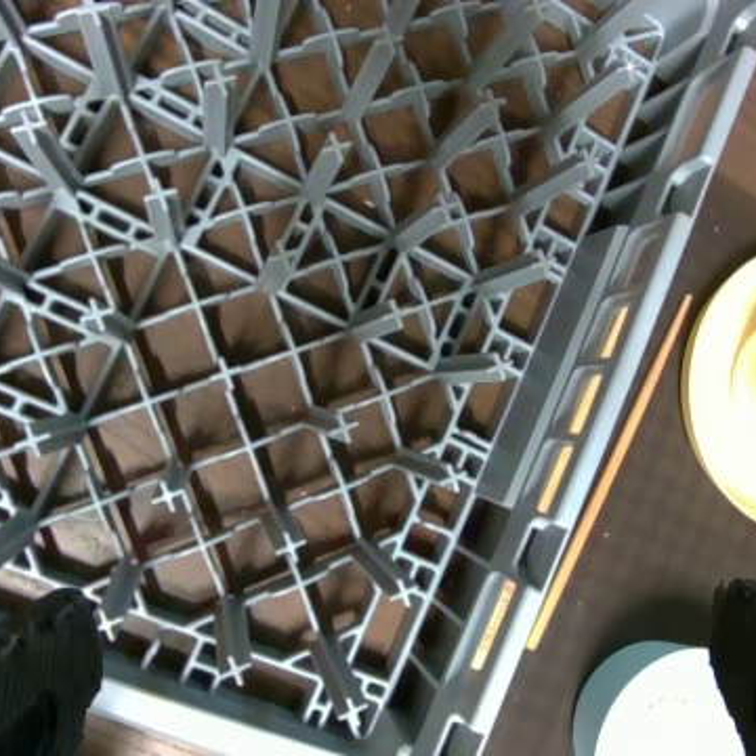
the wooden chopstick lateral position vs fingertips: Right by 17 cm
